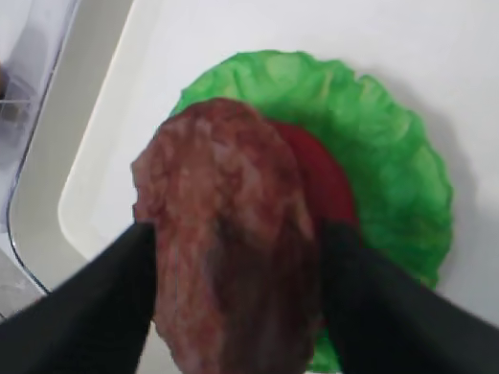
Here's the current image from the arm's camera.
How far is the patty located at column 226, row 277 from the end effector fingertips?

around 0.5in

